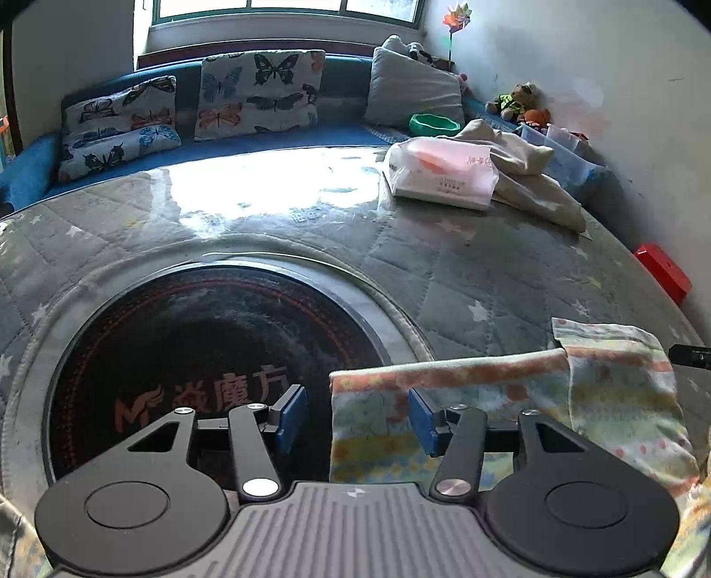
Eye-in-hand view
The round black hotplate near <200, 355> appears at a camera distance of 0.191 m.
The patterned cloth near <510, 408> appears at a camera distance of 0.185 m.
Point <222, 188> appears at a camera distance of 0.324 m.
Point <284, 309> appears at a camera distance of 0.226 m.
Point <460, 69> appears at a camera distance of 1.794 m.
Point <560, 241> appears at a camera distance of 0.361 m.
